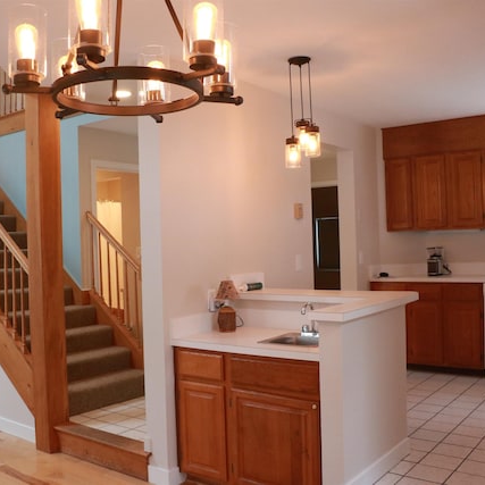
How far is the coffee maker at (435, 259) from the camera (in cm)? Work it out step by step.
Endpoints: (435, 246), (436, 276)
True span ≈ 31.7 cm
Span in pixels = sqrt((436 - 435)^2 + (276 - 246)^2) = 30 px
Focal length ≈ 570 px
Distance from the camera = focal length * true span / span in pixels = 570 * 31.7 / 30 = 602.3 cm
